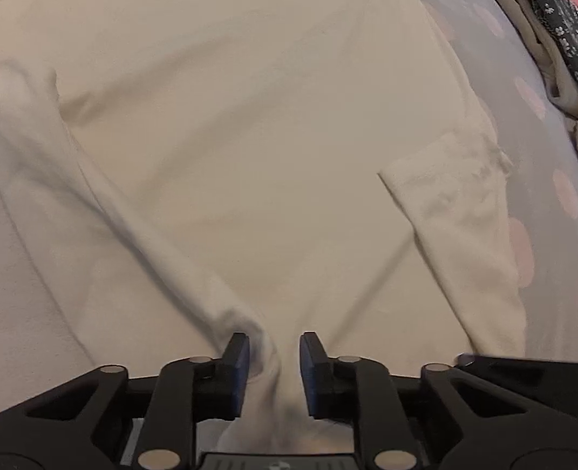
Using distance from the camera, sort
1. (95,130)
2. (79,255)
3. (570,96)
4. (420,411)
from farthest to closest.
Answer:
1. (570,96)
2. (95,130)
3. (79,255)
4. (420,411)

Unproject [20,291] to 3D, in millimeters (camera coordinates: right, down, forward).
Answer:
(-133, 27, 169)

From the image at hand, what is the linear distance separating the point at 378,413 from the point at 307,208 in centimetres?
18.1

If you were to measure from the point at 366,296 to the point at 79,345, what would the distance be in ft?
0.548

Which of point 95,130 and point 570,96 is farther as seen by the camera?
point 570,96

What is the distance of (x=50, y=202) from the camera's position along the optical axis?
0.559ft

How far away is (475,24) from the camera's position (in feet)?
1.562

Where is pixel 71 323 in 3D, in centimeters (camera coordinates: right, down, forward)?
(-10.4, 4.2, 17.2)

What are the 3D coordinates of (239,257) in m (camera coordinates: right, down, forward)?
(-0.027, 0.013, 0.222)

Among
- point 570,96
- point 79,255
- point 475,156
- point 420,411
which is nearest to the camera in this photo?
point 420,411

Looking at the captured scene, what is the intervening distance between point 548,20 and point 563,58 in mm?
73

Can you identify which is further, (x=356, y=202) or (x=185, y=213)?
(x=356, y=202)

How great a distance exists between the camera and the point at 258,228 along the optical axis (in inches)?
9.16

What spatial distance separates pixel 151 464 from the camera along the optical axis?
58mm

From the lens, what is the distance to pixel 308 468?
59 millimetres

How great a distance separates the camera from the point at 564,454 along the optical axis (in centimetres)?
5.2

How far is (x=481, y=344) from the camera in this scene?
0.269 meters

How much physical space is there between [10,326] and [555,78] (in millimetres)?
709

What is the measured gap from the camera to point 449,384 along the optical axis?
0.089 m

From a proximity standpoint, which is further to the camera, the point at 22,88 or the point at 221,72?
the point at 221,72

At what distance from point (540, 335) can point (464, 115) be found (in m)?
0.225

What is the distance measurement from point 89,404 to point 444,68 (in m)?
0.432

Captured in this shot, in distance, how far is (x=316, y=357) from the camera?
122 millimetres
